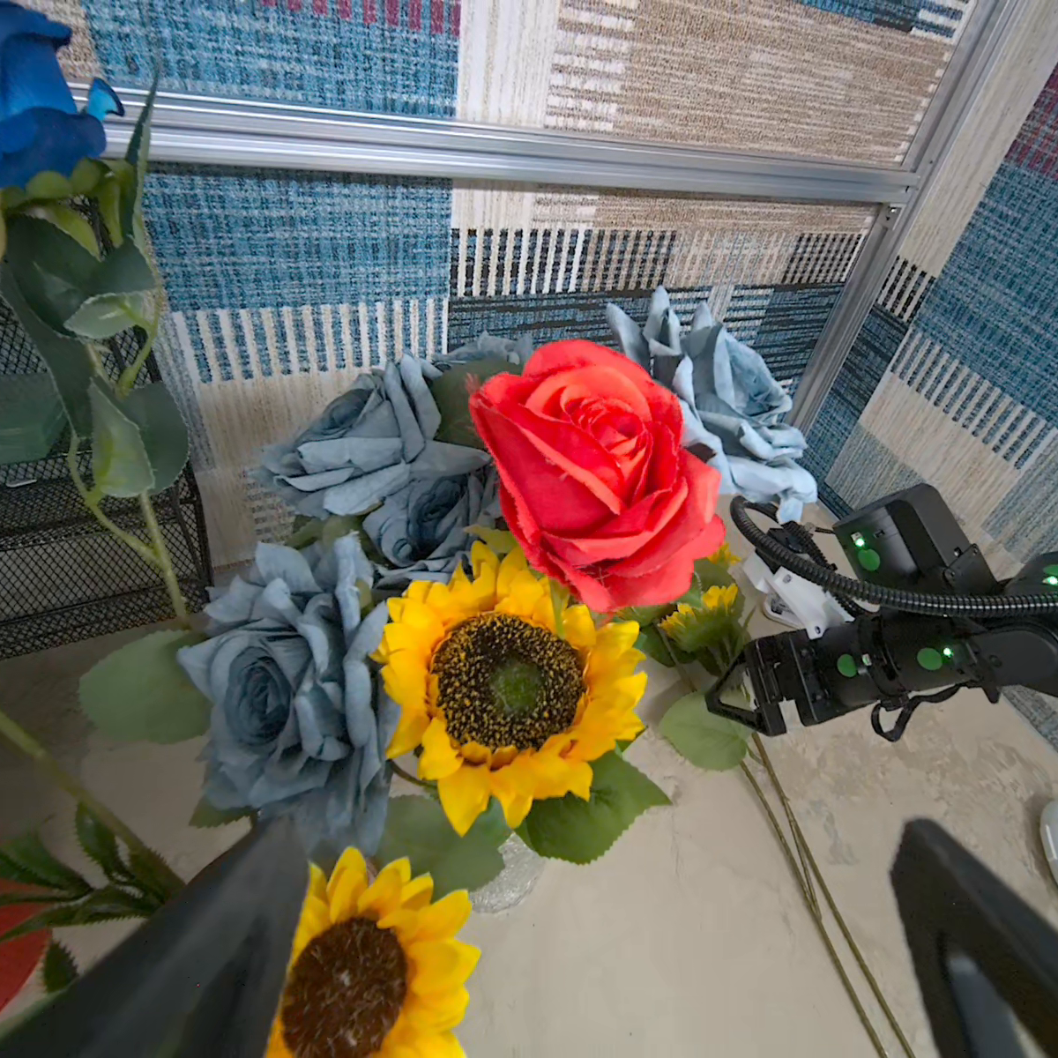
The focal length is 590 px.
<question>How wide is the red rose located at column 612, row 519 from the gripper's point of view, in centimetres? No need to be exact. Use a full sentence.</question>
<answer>In reality, the red rose located at column 612, row 519 is 5cm wide.</answer>
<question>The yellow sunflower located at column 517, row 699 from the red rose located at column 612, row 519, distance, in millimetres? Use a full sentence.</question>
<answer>The actual distance between the yellow sunflower located at column 517, row 699 and the red rose located at column 612, row 519 is close to 74mm.</answer>
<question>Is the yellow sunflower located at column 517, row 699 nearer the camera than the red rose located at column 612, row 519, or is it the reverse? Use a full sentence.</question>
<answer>Comparing the yellow sunflower located at column 517, row 699 with the red rose located at column 612, row 519, the nearer to the camera is the red rose.</answer>
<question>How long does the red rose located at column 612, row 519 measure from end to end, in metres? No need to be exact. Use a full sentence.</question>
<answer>The span of the red rose located at column 612, row 519 along its longest direction is 0.08m.</answer>
